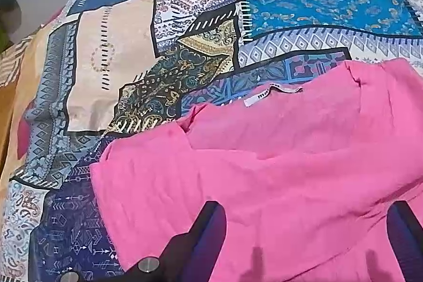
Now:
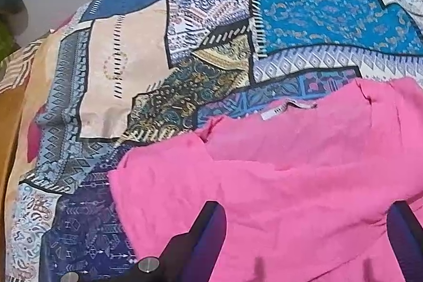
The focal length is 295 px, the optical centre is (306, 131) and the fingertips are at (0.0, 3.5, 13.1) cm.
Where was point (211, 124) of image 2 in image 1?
[194, 112]
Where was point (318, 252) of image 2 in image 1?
[308, 246]
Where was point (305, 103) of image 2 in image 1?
[290, 87]
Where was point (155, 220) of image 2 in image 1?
[135, 214]
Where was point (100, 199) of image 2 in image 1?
[84, 193]
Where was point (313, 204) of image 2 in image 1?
[299, 195]
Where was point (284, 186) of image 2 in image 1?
[268, 175]
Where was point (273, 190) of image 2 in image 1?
[256, 181]
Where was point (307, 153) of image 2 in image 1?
[292, 139]
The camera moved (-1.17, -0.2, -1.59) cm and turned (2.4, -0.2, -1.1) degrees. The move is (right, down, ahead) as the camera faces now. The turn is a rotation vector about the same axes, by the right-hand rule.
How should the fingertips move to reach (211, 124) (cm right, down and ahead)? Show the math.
In image 1: (194, 112)
Lens distortion: too large to triangulate
Estimated depth ~ 30.4 cm
Right of the camera ~ -10.2 cm
Down from the camera ~ -0.8 cm
From the fingertips = (right, down, depth) - fingertips = (-10.2, -0.8, 30.4) - (0.0, 3.5, 13.1) = (-10.2, -4.3, 17.3) cm
Between the fingers? no
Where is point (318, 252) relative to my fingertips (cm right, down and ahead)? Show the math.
In image 1: (308, 246)
Lens distortion: too large to triangulate
Estimated depth ~ 19.7 cm
Right of the camera ~ 0.8 cm
Down from the camera ~ 8.6 cm
From the fingertips = (right, down, depth) - fingertips = (0.8, 8.6, 19.7) - (0.0, 3.5, 13.1) = (0.8, 5.1, 6.6) cm
Between the fingers? no
